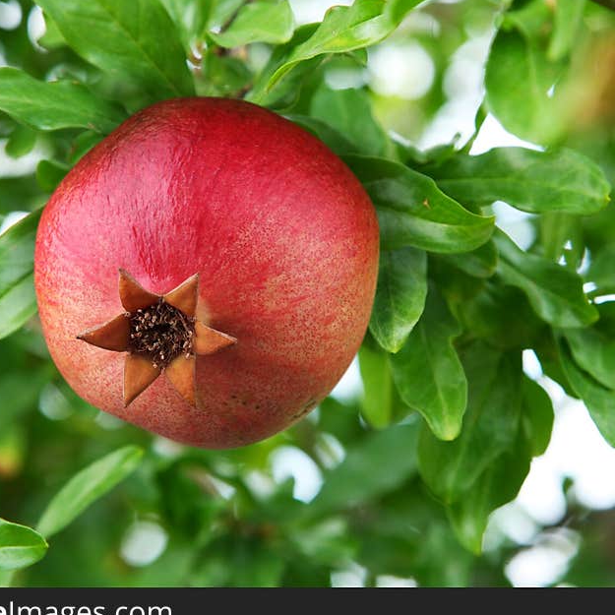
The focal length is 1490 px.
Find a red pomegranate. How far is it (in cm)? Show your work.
Position in the image: (207, 272)
Edges: (106, 410), (307, 133)
Apparent span = sqrt((307 - 106)^2 + (410 - 133)^2) = 342 px
Real span ≈ 8.6 cm
Depth = focal length * real span / apparent span = 1490 * 8.6 / 342 = 37.5 cm
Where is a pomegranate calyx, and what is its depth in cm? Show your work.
Position in the image: (158, 338)
Edges: (113, 318), (212, 353)
Apparent span = sqrt((212 - 113)^2 + (353 - 318)^2) = 105 px
Real span ≈ 2.5 cm
Depth = focal length * real span / apparent span = 1490 * 2.5 / 105 = 35.5 cm
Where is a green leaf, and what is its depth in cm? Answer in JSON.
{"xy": [30, 100], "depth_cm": 41.5}
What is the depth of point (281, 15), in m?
0.401
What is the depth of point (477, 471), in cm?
45.9
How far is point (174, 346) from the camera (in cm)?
36.3
